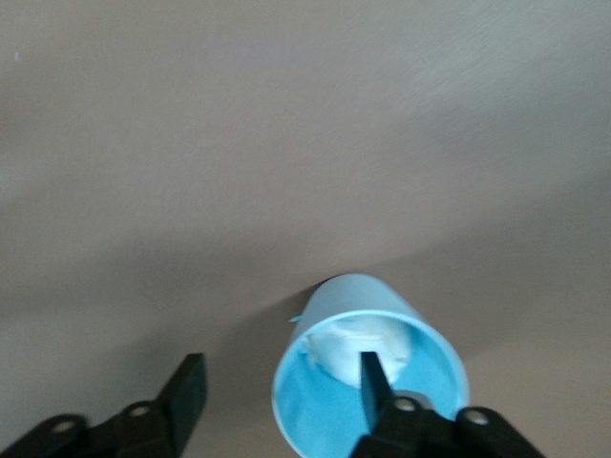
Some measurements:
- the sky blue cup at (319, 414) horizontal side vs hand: right
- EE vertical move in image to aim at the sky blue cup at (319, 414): down
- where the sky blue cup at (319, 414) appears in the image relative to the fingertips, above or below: below
